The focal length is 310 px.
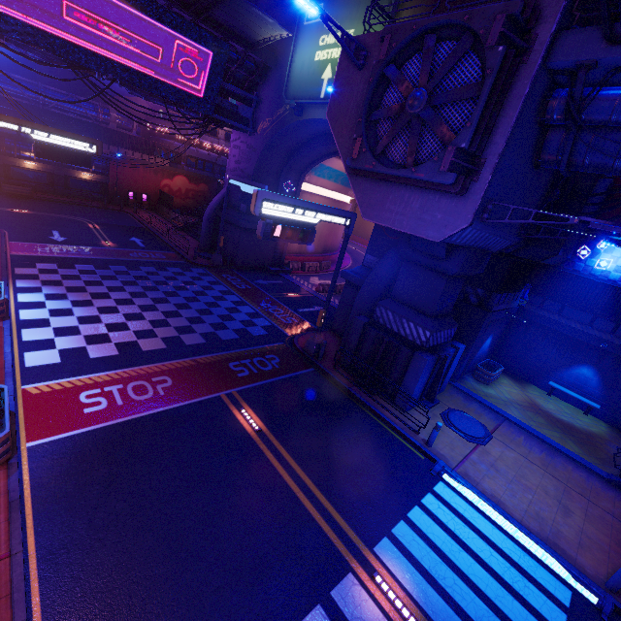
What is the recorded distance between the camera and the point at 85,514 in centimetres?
694

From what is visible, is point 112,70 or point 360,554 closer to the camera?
point 360,554

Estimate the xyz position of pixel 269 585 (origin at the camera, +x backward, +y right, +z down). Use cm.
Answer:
(-659, -88, 584)

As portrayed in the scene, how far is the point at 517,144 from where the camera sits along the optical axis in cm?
895

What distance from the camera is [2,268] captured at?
16125mm

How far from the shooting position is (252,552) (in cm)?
709

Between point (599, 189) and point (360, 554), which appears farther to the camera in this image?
point (599, 189)

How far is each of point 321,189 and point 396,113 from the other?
2359cm

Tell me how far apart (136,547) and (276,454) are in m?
4.17

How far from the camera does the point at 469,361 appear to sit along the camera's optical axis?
1762cm

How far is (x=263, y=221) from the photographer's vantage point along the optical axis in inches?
431

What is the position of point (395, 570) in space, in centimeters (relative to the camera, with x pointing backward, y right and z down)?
(-754, 206, 630)

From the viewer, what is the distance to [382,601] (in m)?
6.87

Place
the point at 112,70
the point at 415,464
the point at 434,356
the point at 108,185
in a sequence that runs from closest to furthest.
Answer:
the point at 415,464
the point at 434,356
the point at 112,70
the point at 108,185

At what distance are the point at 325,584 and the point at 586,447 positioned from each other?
14.5m

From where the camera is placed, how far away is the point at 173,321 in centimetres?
1594

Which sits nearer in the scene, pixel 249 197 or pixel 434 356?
pixel 434 356

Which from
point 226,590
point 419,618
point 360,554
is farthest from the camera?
point 360,554

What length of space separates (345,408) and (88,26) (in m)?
23.1

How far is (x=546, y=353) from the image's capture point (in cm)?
1900

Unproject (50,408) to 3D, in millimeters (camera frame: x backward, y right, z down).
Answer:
(-9273, -7752, 2912)

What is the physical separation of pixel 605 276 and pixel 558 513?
18994mm

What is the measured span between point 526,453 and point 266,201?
1448 cm
